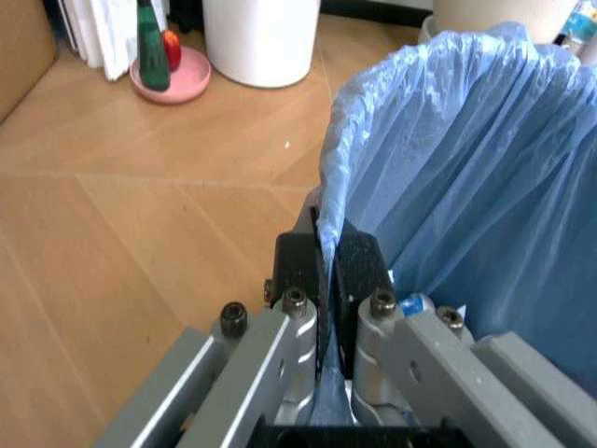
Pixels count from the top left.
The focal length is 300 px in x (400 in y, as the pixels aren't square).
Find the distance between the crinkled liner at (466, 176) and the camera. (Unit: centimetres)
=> 19.5
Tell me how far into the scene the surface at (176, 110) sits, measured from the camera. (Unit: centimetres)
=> 79.0
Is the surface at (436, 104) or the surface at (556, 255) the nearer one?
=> surface at (436, 104)
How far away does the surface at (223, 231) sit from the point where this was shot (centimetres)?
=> 60.7
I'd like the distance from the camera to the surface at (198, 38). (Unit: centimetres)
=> 100.5
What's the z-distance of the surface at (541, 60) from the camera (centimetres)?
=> 15.9
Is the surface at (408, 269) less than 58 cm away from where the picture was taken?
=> Yes.
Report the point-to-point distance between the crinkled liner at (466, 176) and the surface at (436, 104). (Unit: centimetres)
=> 5.4
